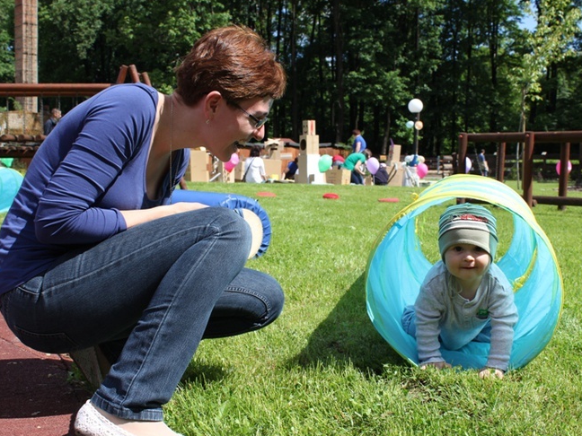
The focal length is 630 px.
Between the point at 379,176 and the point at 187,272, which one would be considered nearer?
the point at 187,272

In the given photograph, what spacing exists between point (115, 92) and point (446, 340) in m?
1.84

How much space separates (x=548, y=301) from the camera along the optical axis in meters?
2.94

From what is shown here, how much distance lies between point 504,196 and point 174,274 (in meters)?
1.44

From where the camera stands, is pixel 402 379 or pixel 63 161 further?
pixel 402 379

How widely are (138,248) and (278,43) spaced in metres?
44.8

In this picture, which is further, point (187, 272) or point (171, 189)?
point (171, 189)

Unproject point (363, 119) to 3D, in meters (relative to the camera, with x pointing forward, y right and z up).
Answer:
(45.62, 5.22, 7.09)

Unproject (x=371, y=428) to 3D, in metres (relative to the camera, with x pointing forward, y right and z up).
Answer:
(2.04, 0.26, -0.68)

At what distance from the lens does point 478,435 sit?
198cm

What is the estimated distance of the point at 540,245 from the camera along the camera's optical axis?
307 centimetres

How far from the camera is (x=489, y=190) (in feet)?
8.55

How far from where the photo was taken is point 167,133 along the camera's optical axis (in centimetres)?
212

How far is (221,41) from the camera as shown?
203 centimetres

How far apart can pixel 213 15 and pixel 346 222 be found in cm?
3152

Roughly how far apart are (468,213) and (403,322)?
0.68m

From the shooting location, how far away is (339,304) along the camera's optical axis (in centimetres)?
366

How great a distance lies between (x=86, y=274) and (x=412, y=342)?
1.63 meters

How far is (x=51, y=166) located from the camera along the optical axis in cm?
191

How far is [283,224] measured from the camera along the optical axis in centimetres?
709

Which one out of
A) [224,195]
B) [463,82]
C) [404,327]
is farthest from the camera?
[463,82]

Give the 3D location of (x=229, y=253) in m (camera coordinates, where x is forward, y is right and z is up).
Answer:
(1.96, -0.19, -0.11)

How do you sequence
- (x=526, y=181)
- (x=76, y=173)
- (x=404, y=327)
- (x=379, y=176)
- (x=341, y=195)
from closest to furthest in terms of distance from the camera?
(x=76, y=173) → (x=404, y=327) → (x=526, y=181) → (x=341, y=195) → (x=379, y=176)
